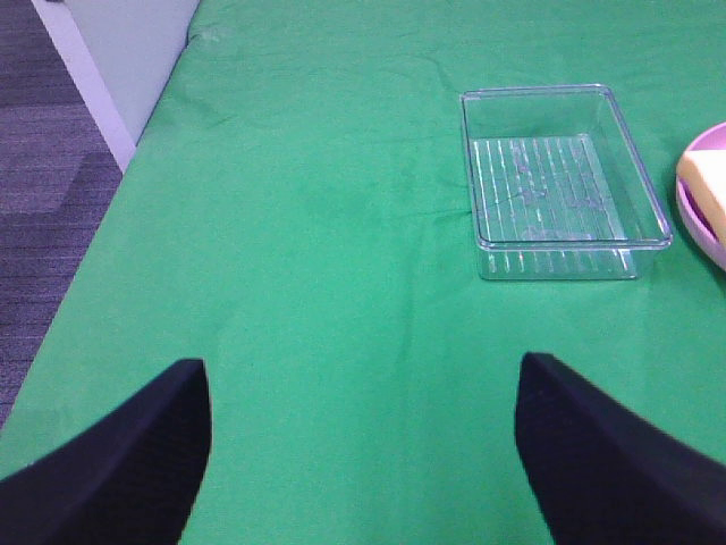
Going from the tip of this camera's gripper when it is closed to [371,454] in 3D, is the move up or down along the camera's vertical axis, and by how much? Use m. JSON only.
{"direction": "down", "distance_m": 0.099}

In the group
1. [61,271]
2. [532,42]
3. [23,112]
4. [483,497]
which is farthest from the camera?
[23,112]

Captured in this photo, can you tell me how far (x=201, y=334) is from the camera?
1.386ft

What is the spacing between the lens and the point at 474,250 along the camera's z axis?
457mm

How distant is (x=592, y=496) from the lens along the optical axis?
0.088 m

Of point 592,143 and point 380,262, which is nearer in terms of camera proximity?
point 380,262

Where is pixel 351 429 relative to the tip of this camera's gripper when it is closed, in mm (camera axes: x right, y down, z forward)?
(-6, 87, 246)

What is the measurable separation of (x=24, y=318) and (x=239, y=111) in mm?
1079

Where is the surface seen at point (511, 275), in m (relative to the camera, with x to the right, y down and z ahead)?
(0.116, 0.021, 0.432)

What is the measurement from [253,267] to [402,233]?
0.419 ft

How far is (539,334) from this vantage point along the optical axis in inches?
15.89

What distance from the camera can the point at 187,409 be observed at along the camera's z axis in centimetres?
10.5

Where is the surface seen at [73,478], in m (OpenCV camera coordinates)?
(-0.038, 0.030, 0.074)

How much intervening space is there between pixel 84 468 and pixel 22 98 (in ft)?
7.635

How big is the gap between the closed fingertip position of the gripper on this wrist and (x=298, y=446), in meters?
0.262

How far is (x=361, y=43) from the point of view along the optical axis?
0.680 metres

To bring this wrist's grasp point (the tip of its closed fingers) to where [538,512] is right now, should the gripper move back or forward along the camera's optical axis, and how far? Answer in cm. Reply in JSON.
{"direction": "forward", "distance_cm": 20.7}

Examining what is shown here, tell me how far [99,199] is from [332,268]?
1.397m

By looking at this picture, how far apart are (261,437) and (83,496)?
31.4 centimetres

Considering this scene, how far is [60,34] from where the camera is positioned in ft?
1.619

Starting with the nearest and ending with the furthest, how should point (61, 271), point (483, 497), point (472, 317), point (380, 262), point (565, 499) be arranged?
point (565, 499)
point (483, 497)
point (472, 317)
point (380, 262)
point (61, 271)

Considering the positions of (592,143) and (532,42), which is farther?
(532,42)

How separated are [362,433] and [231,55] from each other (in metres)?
0.500

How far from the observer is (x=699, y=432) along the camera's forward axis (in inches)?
13.84

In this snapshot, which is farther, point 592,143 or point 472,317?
point 592,143

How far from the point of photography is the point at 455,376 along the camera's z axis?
0.386 meters

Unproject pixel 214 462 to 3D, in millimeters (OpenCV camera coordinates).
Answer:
(-93, 137, 359)
